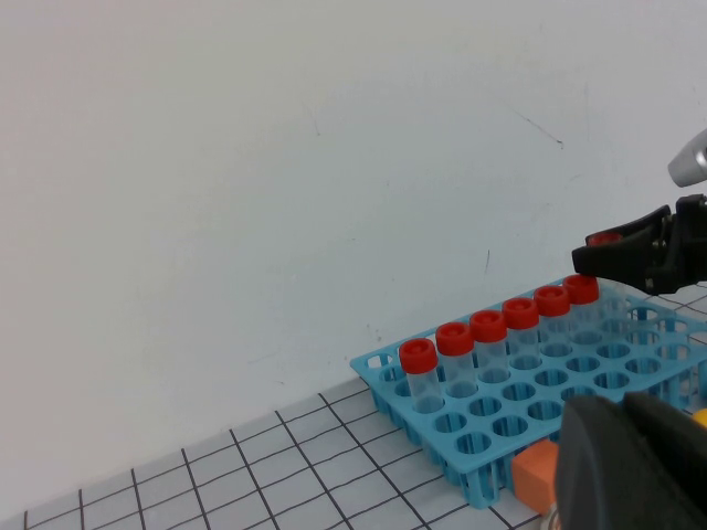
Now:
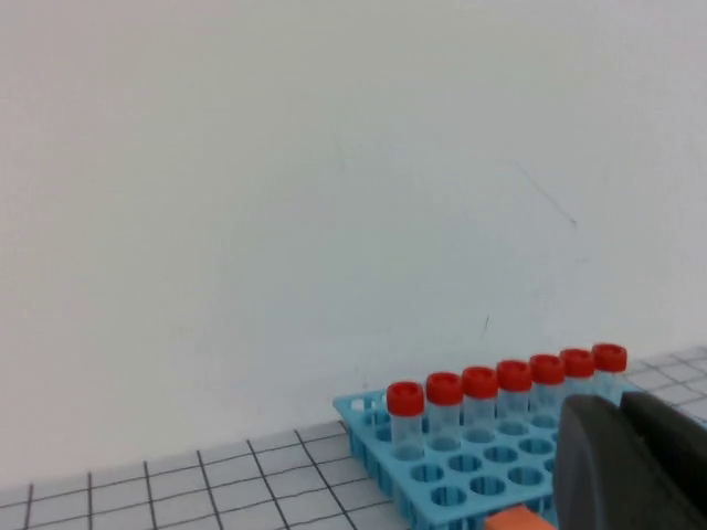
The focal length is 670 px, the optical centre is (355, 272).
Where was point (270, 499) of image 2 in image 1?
[306, 467]
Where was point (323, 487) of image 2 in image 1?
[354, 446]
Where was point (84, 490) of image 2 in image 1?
[130, 487]
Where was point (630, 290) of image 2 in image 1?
[625, 199]
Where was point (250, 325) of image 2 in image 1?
[257, 303]
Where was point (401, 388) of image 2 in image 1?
[412, 346]
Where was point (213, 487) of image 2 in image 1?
[251, 463]
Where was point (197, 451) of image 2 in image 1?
[229, 430]
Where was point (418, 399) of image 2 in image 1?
[430, 354]
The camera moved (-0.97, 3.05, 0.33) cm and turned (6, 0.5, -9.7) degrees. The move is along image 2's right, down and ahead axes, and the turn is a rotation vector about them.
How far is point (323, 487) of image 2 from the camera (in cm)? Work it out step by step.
Same point in image 1: (354, 446)
Lens distortion: small
Without the rotation = (354, 446) rotated by (-6, -0.5, 9.7) degrees = (312, 520)
Shift in y = 520 - 487 = 33 px
Pixels from centre = 520 - 272 = 248 px
Depth = (focal length * move down - pixels from centre * move ahead) / shift = (670 * 3.05 - 248 * 0.33) / 33 = (2043.5 - 81.84) / 33 = 1961.66 / 33 = 59.4 cm
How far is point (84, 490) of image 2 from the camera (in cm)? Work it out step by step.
Same point in image 1: (130, 487)
Lens distortion: small
Without the rotation = (130, 487) rotated by (-6, -0.5, 9.7) degrees = (74, 524)
Shift in y = 524 - 490 = 34 px
Pixels from centre = 524 - 272 = 252 px
Depth = (focal length * move down - pixels from centre * move ahead) / shift = (670 * 3.05 - 252 * 0.33) / 34 = (2043.5 - 83.16) / 34 = 1960.34 / 34 = 57.7 cm
